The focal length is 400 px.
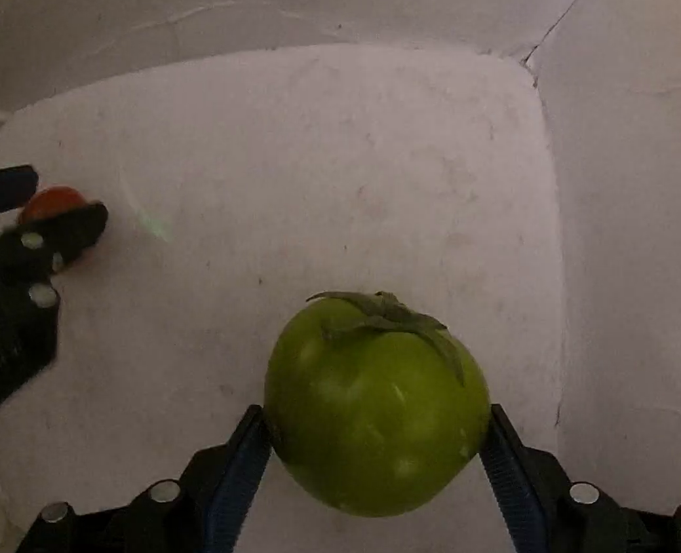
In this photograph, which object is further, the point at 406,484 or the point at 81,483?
the point at 81,483

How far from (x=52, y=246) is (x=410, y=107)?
140mm

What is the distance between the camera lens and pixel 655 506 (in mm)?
86

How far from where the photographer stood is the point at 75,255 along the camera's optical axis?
11.4 cm

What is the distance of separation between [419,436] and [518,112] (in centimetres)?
14.3

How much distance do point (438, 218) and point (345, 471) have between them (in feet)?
0.33

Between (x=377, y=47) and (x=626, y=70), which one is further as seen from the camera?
(x=377, y=47)

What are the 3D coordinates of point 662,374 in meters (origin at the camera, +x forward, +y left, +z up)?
(0.095, -0.101, -0.029)

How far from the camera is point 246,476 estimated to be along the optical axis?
8.8 centimetres

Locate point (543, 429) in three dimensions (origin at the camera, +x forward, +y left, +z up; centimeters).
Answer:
(14.3, -8.4, -6.2)

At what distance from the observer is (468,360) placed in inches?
3.85

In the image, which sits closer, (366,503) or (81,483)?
(366,503)

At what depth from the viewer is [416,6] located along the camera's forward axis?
0.13m

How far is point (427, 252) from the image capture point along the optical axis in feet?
0.49

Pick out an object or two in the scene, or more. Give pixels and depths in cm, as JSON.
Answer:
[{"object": "box walls", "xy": [668, 206], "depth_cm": 9.2}, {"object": "green tomato", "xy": [379, 403], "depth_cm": 8.5}]

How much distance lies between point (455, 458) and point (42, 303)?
0.10 m

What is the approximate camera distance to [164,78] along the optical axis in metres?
0.16

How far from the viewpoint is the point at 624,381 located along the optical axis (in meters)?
0.11
